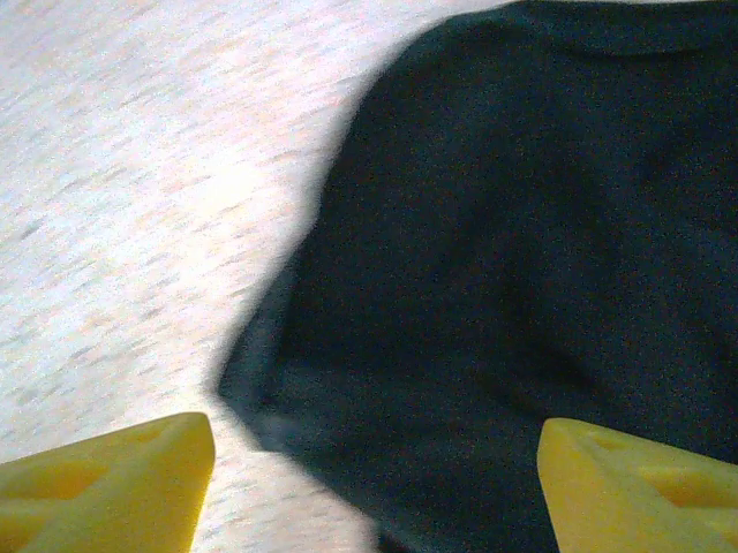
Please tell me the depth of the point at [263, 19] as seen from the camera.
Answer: About 20.3 cm.
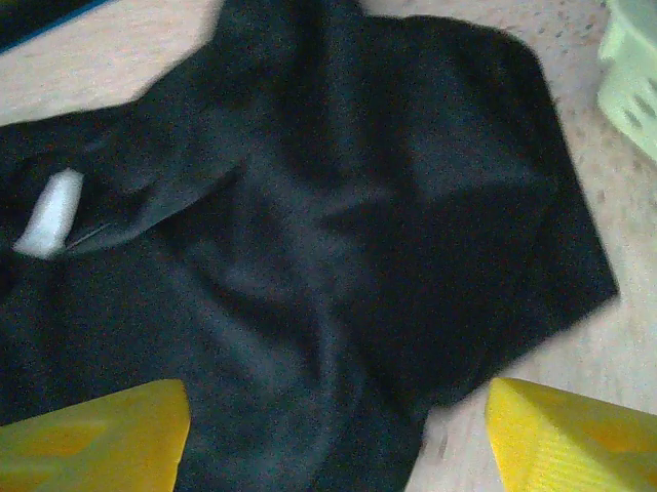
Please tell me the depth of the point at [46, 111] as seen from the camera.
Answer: About 28.0 cm.
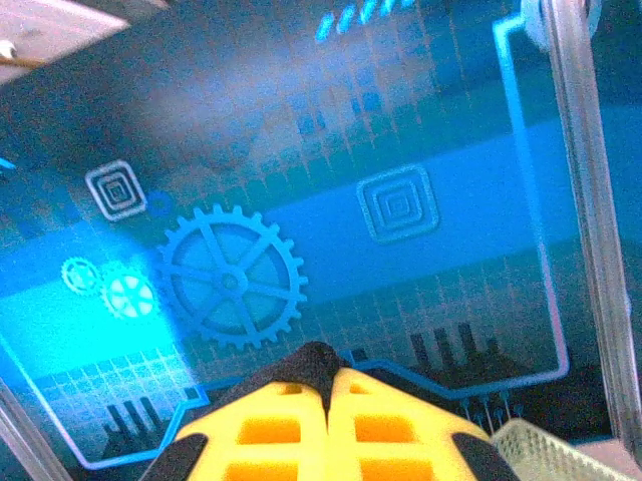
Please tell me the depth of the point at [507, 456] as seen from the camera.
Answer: About 70.7 cm.
